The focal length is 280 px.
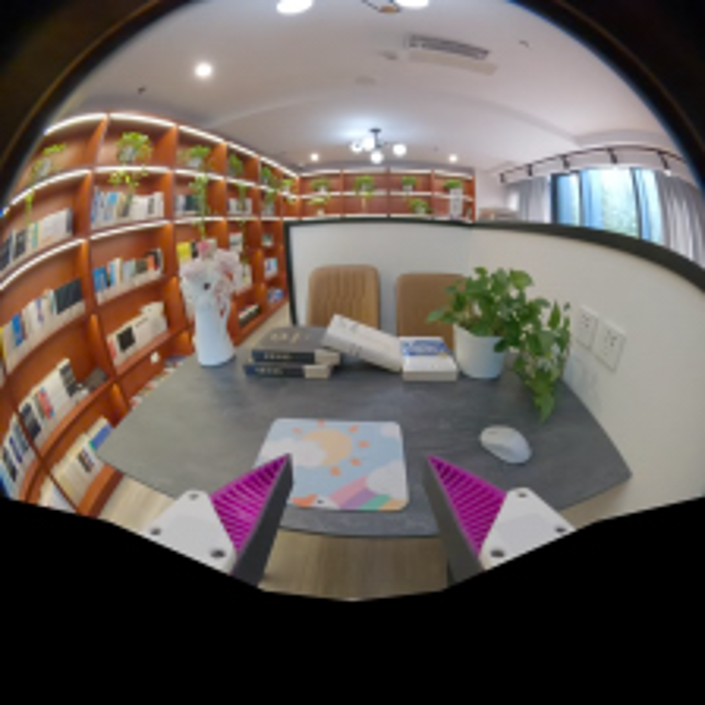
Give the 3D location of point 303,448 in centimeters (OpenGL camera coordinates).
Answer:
(-8.8, -17.3, -46.8)

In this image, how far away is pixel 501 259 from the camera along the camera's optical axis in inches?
41.40

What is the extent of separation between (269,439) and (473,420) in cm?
41.1

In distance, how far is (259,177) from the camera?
2.816 m

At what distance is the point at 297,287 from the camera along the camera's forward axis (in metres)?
1.732

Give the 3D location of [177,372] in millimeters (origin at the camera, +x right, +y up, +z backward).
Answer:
(-542, -66, -725)

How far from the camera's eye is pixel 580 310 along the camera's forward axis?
526 millimetres

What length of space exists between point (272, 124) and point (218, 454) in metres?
2.958

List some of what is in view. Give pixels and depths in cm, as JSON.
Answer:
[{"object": "potted plant", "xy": [511, 319], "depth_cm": 53.3}, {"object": "grey table", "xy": [221, 426], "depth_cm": 51.8}, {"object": "small mouse", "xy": [505, 442], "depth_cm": 40.1}]

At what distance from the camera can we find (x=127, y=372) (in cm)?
127.3

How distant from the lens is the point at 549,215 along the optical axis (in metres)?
2.607

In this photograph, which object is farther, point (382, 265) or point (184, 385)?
point (382, 265)

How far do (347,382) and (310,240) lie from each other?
48.45 inches

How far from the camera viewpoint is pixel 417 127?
84.65 inches

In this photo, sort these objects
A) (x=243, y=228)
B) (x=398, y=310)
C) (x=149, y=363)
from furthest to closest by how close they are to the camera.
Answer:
1. (x=243, y=228)
2. (x=149, y=363)
3. (x=398, y=310)

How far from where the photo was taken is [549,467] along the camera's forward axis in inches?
14.44

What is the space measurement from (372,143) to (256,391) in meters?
2.828

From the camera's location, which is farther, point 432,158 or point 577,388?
point 432,158
